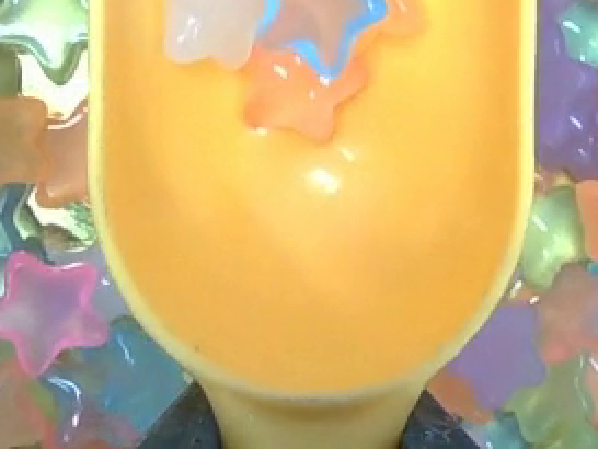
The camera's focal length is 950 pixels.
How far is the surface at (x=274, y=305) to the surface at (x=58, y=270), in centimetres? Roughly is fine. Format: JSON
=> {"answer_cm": 5}
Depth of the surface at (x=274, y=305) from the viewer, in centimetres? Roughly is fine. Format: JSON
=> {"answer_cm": 13}
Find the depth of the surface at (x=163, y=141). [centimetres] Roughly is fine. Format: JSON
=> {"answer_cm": 13}
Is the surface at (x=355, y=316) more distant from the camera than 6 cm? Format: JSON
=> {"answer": true}
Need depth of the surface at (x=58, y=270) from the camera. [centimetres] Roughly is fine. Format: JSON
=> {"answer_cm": 17}
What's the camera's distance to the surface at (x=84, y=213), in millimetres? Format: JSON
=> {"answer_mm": 166}
